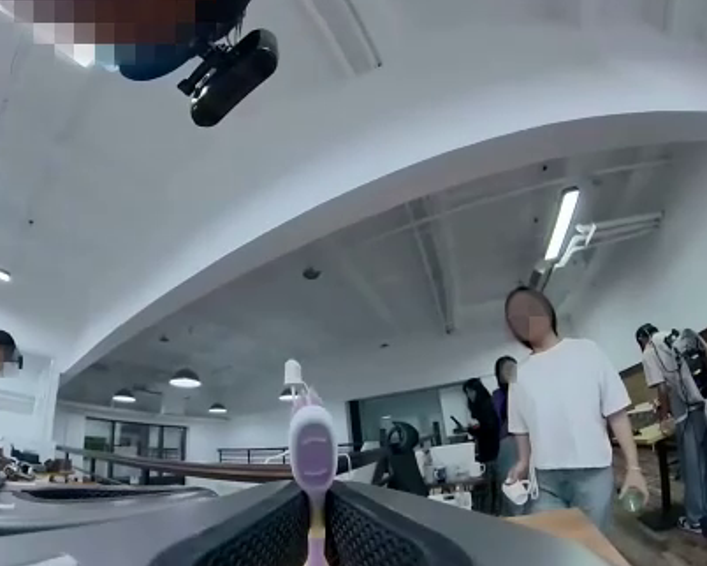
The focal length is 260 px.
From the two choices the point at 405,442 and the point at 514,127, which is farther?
the point at 405,442

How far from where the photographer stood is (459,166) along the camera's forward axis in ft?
3.944

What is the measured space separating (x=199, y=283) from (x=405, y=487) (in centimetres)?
178.0

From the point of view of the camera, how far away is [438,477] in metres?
1.427

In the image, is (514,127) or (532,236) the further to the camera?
(532,236)

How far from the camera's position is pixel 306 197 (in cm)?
140.1

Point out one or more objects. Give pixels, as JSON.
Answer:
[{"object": "white shirt", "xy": [574, 401]}, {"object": "toothbrush", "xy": [312, 471]}]

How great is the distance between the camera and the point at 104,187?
2.154m

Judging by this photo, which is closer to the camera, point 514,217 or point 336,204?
point 336,204

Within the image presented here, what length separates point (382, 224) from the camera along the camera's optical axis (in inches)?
126.27

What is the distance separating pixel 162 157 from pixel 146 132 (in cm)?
28.2

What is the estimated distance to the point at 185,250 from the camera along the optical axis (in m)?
1.845

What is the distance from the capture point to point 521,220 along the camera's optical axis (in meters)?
3.372

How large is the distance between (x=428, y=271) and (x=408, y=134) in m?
2.844

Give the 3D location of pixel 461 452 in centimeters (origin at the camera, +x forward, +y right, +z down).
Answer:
(154.4, 78.3, 112.2)

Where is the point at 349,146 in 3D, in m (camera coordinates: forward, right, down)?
(1.499, -0.013, -0.780)

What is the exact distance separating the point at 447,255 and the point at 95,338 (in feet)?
15.219

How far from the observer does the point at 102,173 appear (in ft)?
6.693
